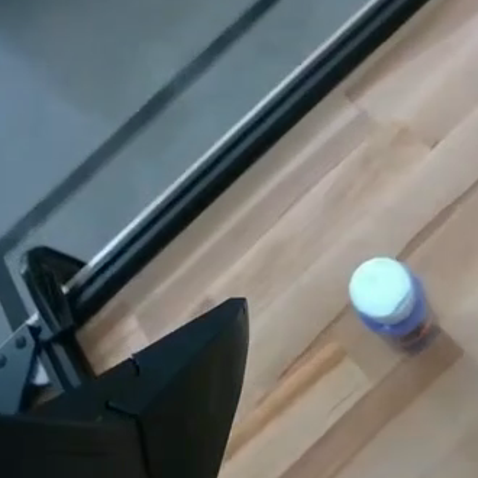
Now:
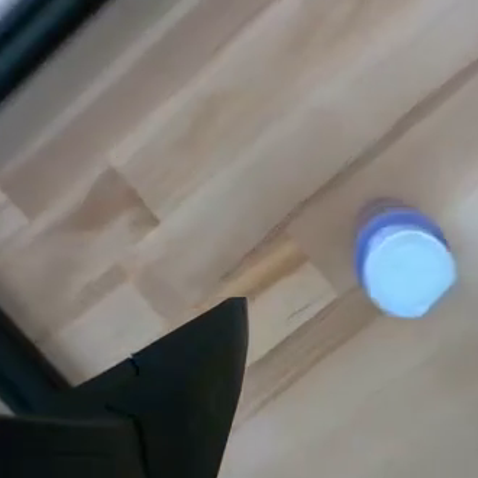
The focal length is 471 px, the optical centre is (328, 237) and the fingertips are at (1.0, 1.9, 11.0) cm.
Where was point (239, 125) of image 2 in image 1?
[296, 260]
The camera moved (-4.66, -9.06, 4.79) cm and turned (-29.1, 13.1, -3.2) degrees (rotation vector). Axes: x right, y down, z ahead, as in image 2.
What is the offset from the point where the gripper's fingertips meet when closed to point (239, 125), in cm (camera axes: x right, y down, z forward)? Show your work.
Same point in image 1: (296, 260)
Lens distortion: small
With the camera's turn undone = (296, 260) rotated by (29.1, -13.1, 3.2) degrees = (177, -8)
Parallax in y = -8 - 125 = -133 px
Pixels from centre = -8 - 237 = -245 px
Depth = (focal length * move down - pixels from centre * move ahead) / parallax = (471 * (-9.06) - (-245) * 4.79) / (-133) = (-4267.26 - (-1173.55)) / (-133) = -3093.71 / (-133) = 23.3 cm
Right of the camera = (x - centre x) * depth / focal length = (239 - 328) * 23.3 / 471 = -4.4 cm
Down from the camera = (y - centre y) * depth / focal length = (125 - 237) * 23.3 / 471 = -5.5 cm
From the fingertips = (right, down, depth) - fingertips = (-4.4, -5.5, 23.3) - (1.0, 1.9, 11.0) = (-5.4, -7.4, 12.3) cm
Would the fingertips close on that exact spot? no
